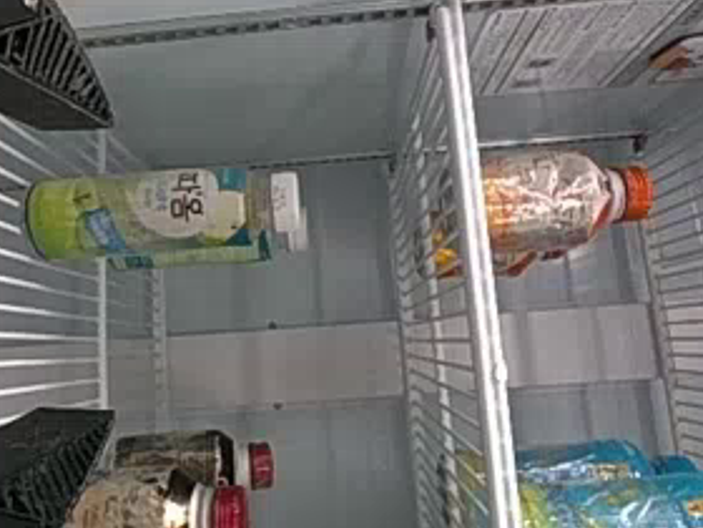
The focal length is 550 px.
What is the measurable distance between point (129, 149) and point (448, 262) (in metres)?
0.338

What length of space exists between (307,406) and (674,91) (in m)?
0.480

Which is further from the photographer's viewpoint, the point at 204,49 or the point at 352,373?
the point at 352,373

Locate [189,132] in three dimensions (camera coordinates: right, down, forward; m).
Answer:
(-0.158, -0.129, 0.520)

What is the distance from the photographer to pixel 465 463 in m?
0.396

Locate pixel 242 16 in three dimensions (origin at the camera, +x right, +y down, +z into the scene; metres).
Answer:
(-0.072, -0.161, 0.349)

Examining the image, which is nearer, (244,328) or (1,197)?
(1,197)

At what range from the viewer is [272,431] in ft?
2.024

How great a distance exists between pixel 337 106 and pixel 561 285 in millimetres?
352

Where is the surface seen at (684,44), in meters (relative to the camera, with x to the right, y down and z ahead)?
(0.254, -0.169, 0.441)

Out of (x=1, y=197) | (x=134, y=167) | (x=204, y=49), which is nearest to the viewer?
(x=1, y=197)

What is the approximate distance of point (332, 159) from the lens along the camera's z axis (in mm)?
631

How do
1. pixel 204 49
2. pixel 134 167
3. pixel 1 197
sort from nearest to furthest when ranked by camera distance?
1. pixel 1 197
2. pixel 204 49
3. pixel 134 167

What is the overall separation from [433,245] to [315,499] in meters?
0.325

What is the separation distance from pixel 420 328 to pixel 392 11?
350mm

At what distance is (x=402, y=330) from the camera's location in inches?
24.40

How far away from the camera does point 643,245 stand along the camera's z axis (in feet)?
2.122

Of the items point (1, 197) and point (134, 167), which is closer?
point (1, 197)

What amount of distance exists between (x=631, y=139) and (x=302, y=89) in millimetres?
403

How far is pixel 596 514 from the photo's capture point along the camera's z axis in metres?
0.333

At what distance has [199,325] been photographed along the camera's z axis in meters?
0.640

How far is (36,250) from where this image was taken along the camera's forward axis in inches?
13.60

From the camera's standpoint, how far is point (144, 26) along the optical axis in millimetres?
345
